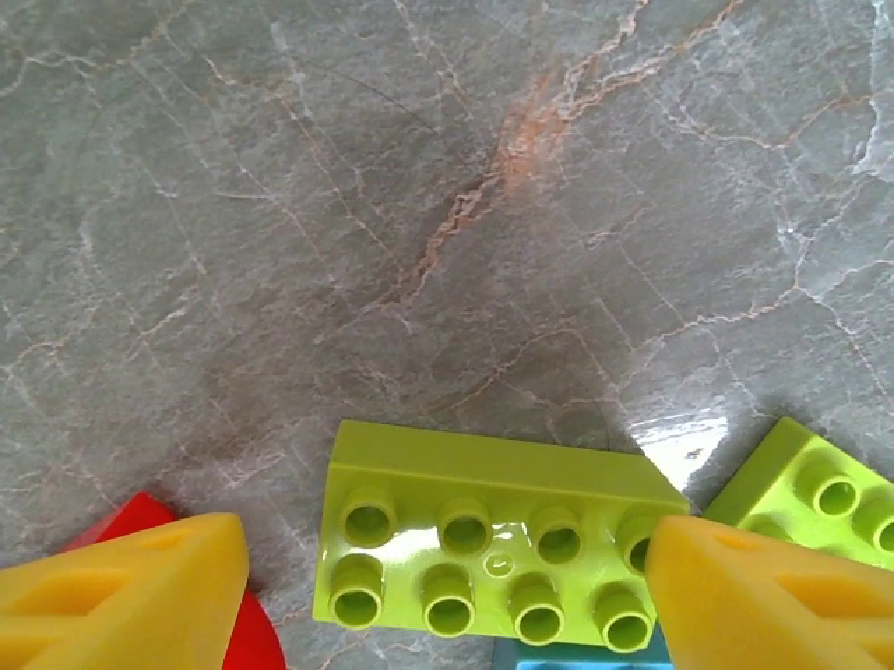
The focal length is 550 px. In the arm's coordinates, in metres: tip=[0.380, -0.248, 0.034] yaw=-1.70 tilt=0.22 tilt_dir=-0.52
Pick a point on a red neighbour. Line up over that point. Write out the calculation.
Red neighbour: pixel (259, 635)
Where the gripper would land: (446, 533)
Error right in the image ≈ -0.038 m
Error up in the image ≈ -0.027 m
Image right, in the arm's axes = (cos(yaw), sin(yaw)) = (cos(-1.70), sin(-1.70)) = (-0.129, -0.992)
Image up, in the arm's axes = (-sin(yaw), cos(yaw)) = (0.992, -0.129)
Move = error right × image right + error up × image up = -0.038 × (-0.129, -0.992) + (-0.027) × (0.992, -0.129) = (-0.022, 0.041) m
Goal = tip + move = (0.380, -0.248) + (-0.022, 0.041) = (0.358, -0.207) m
Length of the move = √((-0.022)² + 0.041²) = 0.047 m
Already lined up (within 0.02 m)? 0.047 ≥ 0.02, so no
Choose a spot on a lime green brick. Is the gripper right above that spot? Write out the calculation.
Lime green brick: pixel (482, 524)
Where the gripper would land: (446, 533)
Error right in the image ≈ 0.006 m
Error up in the image ≈ 0.000 m
Image right, in the arm's axes = (cos(yaw), sin(yaw)) = (cos(-1.70), sin(-1.70)) = (-0.129, -0.992)
Image up, in the arm's axes = (-sin(yaw), cos(yaw)) = (0.992, -0.129)
Move = error right × image right + error up × image up = 0.006 × (-0.129, -0.992) + 0.000 × (0.992, -0.129) = (-0.001, -0.006) m
Goal = tip + move = (0.380, -0.248) + (-0.001, -0.006) = (0.379, -0.254) m
Length of the move = √((-0.001)² + (-0.006)²) = 0.006 m
Lined up (within 0.02 m)? 0.006 < 0.02, so yes
